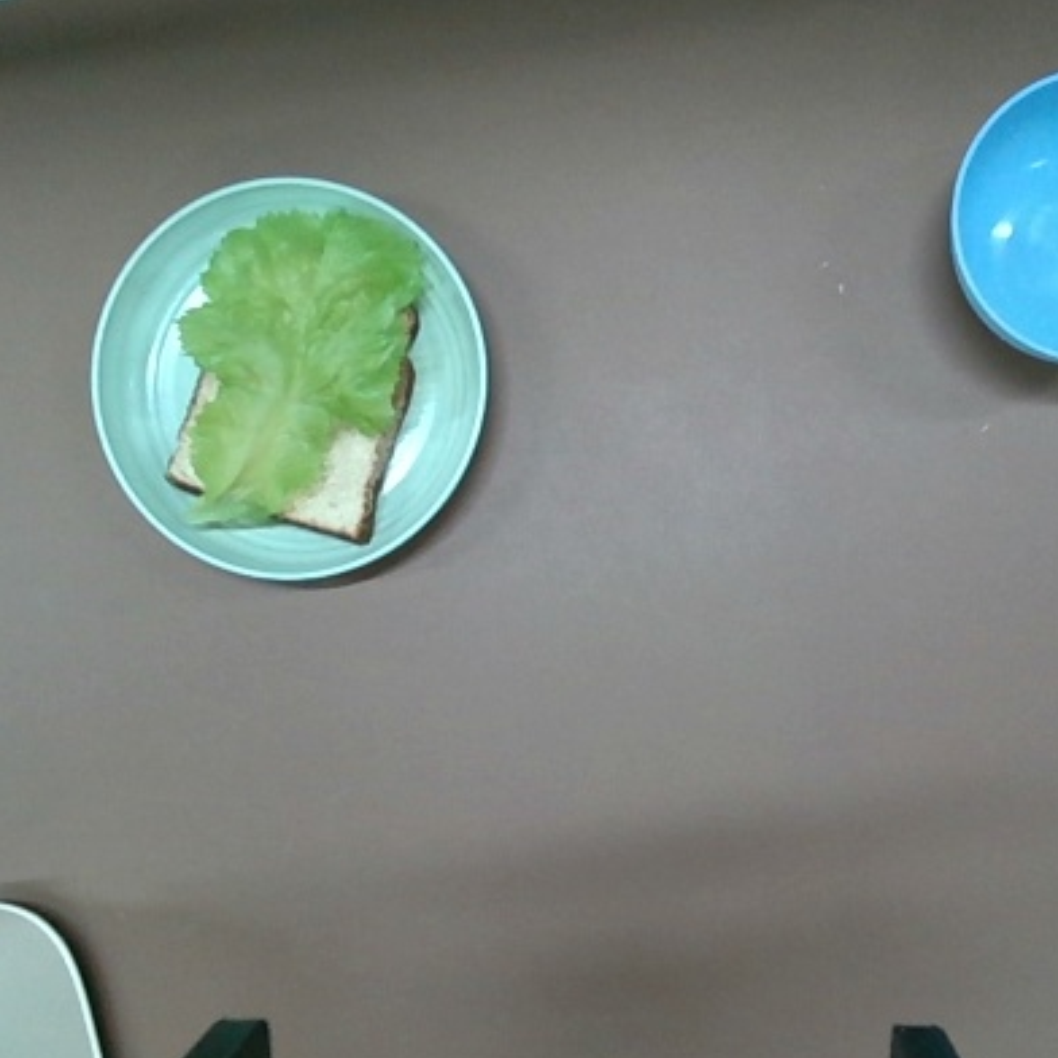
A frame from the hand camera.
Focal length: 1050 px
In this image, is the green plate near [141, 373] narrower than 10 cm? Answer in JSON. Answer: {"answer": false}
